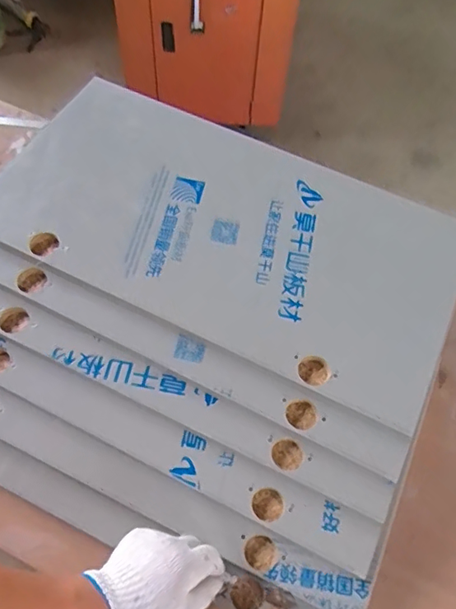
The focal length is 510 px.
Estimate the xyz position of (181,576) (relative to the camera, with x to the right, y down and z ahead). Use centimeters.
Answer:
(-4.3, 25.3, 46.2)

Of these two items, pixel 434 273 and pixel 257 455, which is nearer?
pixel 257 455

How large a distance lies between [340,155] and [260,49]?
51.9 cm

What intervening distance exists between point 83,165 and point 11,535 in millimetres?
485

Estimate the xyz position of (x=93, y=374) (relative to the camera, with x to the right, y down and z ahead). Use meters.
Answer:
(-0.159, 0.083, 0.597)

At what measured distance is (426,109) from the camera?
90.28 inches

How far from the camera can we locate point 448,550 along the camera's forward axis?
0.578 meters

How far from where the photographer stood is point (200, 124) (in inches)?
29.90

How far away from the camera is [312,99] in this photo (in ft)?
7.250

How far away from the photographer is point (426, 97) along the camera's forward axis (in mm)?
2317

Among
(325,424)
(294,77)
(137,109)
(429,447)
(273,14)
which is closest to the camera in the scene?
(325,424)

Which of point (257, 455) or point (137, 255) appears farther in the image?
point (137, 255)

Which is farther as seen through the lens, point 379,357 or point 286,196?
point 286,196

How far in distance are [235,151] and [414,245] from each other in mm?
282

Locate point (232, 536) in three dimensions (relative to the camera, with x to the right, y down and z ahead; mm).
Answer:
(5, 256, 551)

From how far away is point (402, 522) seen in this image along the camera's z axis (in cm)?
58.6

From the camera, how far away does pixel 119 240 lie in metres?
0.652

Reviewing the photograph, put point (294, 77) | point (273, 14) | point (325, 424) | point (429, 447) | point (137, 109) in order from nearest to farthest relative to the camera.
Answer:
point (325, 424)
point (429, 447)
point (137, 109)
point (273, 14)
point (294, 77)

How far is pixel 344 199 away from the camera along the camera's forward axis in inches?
27.88

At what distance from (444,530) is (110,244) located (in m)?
0.528

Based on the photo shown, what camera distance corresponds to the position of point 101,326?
617 millimetres

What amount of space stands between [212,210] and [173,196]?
0.189 ft

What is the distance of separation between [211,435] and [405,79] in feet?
7.419
